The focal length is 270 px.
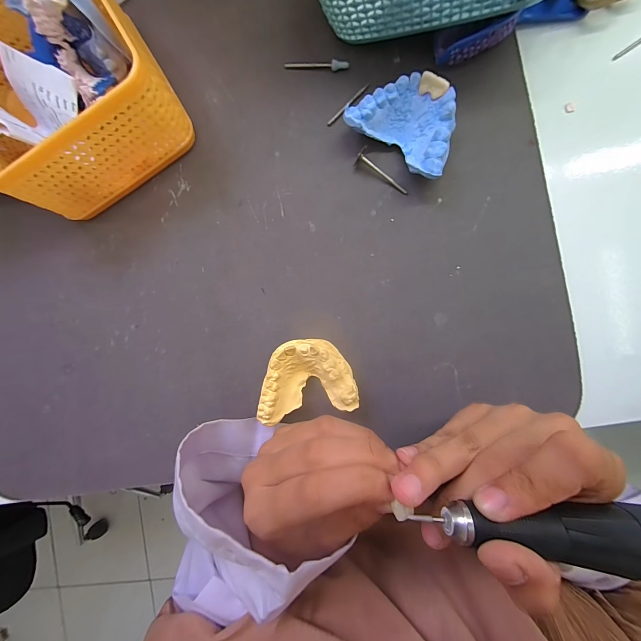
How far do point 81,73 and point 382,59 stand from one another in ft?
0.71

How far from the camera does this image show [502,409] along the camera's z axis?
0.518ft

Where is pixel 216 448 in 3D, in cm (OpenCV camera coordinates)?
(-7.7, 9.5, 20.3)

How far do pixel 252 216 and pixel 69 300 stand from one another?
0.17 metres

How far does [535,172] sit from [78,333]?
37.6 cm

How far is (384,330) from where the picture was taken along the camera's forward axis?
20.6 centimetres

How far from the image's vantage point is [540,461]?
0.11m

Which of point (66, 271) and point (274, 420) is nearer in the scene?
point (274, 420)

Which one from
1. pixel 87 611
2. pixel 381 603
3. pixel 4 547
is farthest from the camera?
pixel 87 611

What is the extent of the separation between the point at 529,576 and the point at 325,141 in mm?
265

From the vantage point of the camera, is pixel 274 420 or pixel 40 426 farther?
pixel 40 426

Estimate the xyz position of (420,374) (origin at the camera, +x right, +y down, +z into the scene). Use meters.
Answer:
(0.073, 0.040, 0.202)

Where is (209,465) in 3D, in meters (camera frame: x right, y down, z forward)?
(-0.085, 0.112, 0.212)

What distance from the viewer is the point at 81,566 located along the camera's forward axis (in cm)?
114.8

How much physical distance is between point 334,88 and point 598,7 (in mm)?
178

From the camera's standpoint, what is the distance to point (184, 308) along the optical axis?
219mm

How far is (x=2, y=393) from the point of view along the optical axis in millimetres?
234

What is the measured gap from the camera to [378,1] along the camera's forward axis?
0.17 m

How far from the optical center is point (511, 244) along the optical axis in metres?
0.20

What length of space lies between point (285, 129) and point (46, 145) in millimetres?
152

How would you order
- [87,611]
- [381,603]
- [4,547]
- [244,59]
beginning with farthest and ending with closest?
[87,611]
[4,547]
[244,59]
[381,603]

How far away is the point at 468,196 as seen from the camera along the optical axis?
7.78 inches
